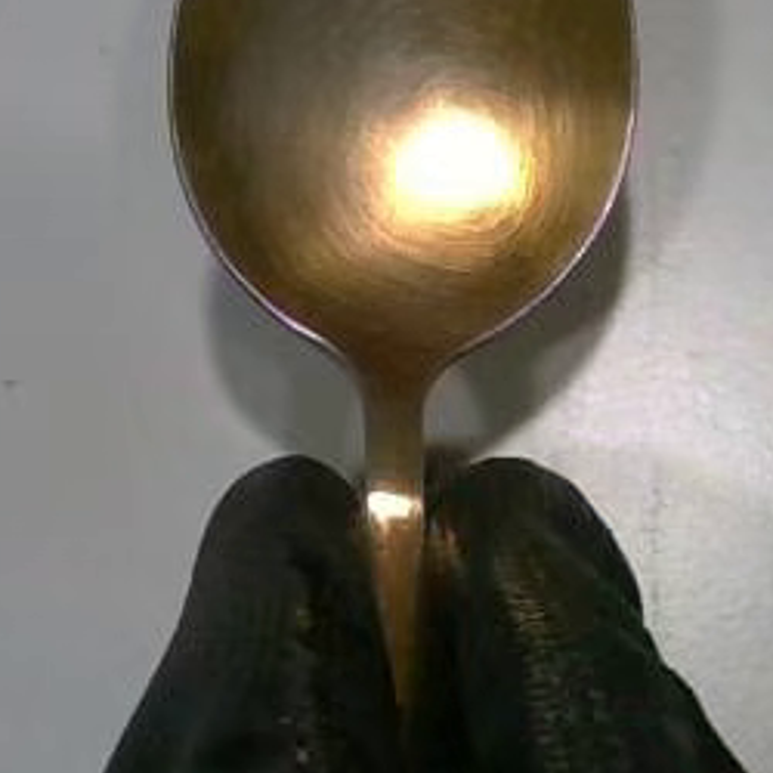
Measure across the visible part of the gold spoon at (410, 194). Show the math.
Physical size: about 3.9 cm
Endpoints: (168, 95), (574, 262)
Size in pixels = sqrt((574 - 168)^2 + (262 - 95)^2) = 439 px
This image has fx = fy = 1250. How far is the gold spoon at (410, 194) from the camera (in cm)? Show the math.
Depth = focal length * physical size / size in pixels = 1250 * 3.9 / 439 = 11.1 cm
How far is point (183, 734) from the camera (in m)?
0.067
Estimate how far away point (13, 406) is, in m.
0.124
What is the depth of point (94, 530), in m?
0.119
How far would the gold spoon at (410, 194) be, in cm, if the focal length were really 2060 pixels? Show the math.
Depth = focal length * physical size / size in pixels = 2060 * 3.9 / 439 = 18.3 cm
